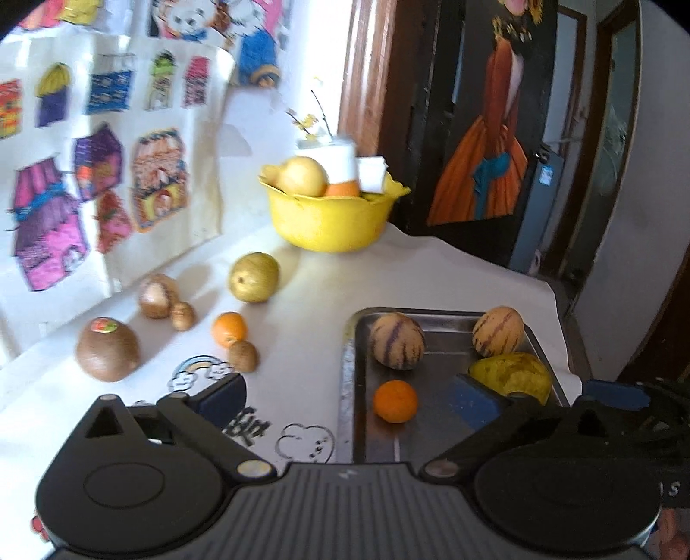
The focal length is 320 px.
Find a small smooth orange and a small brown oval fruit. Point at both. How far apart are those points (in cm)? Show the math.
Small smooth orange: pixel (396, 401), depth ~ 22.5 cm
Small brown oval fruit: pixel (244, 356), depth ~ 25.0 cm
Offset in the image plane ~ 12.3 cm
Depth offset = 25.0 - 22.5 = 2.5 cm
Total distance = sqrt(offset in the image plane**2 + depth offset**2) = sqrt(12.3**2 + 2.5**2) = 12.6 cm
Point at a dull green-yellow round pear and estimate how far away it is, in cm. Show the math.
Location: (253, 277)
Edge pixels: (254, 252), (254, 303)
Size in the image = 303 - 252 = 51 px
Real size ~ 5.2 cm
Distance = focal length * real size / size in the image = 320 * 5.2 / 51 = 32.6 cm
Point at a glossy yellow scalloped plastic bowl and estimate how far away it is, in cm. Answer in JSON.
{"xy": [330, 220], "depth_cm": 38.7}
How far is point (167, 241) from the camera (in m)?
0.323
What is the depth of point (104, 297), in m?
0.251
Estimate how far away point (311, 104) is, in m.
0.446
